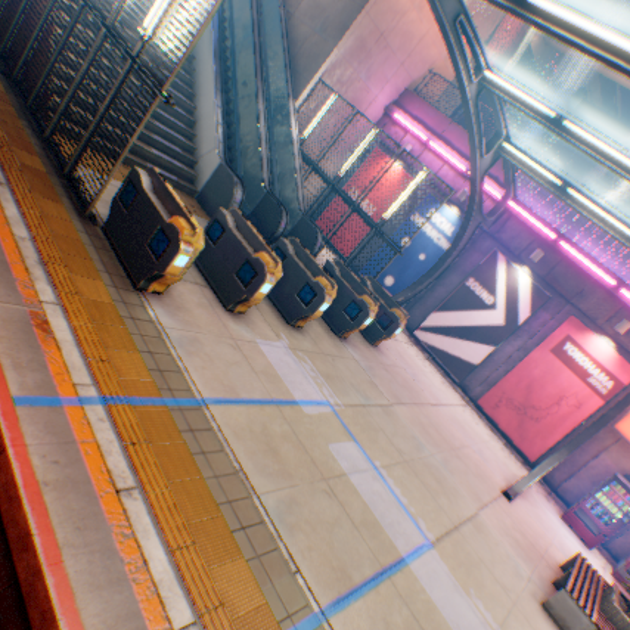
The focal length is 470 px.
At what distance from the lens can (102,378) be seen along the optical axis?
18.4ft

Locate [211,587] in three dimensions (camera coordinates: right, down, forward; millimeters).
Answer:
(-963, 2577, 4388)

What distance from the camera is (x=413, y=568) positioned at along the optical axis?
6.71 meters

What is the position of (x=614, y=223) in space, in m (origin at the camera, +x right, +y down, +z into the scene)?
(7.29, -2.20, 11.27)

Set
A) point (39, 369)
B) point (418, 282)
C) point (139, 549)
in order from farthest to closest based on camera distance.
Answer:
point (418, 282) → point (39, 369) → point (139, 549)

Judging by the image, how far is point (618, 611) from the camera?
832cm

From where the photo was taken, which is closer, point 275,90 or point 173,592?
point 173,592

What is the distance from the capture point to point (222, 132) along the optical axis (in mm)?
13700

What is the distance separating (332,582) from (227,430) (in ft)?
7.56

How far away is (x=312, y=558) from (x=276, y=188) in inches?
544

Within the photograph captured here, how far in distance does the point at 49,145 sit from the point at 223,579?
8701 millimetres

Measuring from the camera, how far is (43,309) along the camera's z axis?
5.91m

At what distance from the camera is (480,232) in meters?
17.5

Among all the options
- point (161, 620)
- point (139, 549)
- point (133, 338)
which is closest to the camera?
point (161, 620)

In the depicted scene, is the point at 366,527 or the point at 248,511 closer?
the point at 248,511

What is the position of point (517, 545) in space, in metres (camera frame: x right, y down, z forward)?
(4.40, 5.00, 9.86)

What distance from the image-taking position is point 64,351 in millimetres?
5560

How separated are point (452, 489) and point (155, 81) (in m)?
9.44

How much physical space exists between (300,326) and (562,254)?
937cm

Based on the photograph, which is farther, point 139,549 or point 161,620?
point 139,549

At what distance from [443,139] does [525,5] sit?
12.4 metres

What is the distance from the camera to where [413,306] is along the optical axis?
60.8 ft

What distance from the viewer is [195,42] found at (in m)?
7.30
